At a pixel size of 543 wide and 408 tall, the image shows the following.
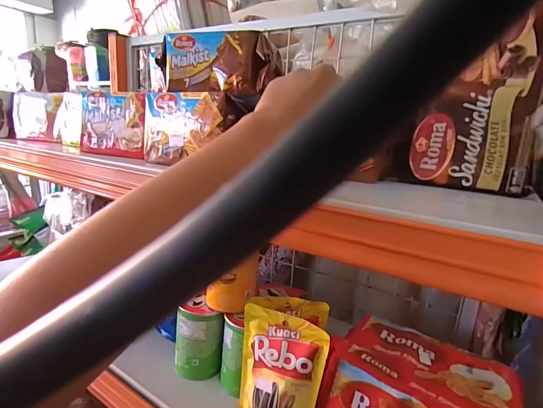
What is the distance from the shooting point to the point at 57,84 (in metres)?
0.650

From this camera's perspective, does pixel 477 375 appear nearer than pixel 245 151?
No

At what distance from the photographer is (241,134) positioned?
9.11 inches

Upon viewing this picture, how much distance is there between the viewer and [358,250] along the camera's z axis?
0.220 meters

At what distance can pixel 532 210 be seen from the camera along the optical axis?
0.304 meters

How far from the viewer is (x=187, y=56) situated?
0.352 meters

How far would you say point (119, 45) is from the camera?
842mm

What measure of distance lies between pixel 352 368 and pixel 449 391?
0.099 metres

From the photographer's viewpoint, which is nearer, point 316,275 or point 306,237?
point 306,237

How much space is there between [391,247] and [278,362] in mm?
222

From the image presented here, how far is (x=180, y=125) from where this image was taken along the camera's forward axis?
35.4cm

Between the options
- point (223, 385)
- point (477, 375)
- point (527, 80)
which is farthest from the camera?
point (223, 385)

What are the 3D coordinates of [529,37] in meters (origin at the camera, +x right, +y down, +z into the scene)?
(0.229, -0.149, 0.317)

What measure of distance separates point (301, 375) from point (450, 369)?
0.567 ft

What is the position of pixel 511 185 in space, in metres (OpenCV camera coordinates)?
(0.209, -0.016, 0.310)

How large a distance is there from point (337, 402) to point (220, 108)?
1.059 feet

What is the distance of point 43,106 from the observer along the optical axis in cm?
58.6

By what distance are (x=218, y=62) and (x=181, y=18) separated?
0.518 meters

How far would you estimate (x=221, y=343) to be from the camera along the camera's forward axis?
45.1 cm

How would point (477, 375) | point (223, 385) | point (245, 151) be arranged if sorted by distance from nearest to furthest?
1. point (245, 151)
2. point (477, 375)
3. point (223, 385)

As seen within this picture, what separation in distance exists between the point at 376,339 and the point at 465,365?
0.097 metres

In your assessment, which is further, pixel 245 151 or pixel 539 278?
pixel 245 151

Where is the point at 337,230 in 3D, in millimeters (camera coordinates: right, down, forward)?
(42, 17, 222)
